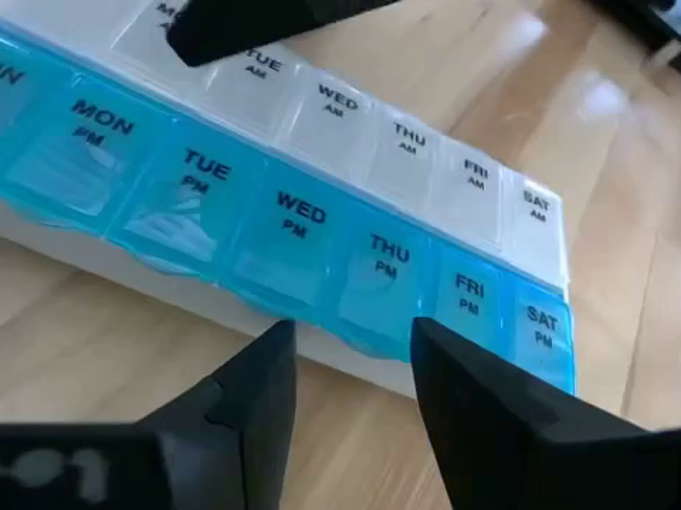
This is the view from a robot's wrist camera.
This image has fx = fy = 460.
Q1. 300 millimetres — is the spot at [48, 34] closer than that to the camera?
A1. yes

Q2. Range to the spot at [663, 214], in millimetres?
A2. around 285 millimetres

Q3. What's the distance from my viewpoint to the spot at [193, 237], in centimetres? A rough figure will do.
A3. around 10 centimetres

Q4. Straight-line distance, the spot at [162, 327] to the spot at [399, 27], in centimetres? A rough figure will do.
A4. around 21 centimetres

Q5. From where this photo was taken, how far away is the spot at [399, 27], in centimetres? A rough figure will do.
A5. around 26 centimetres

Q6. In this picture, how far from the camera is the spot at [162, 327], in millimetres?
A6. around 127 millimetres

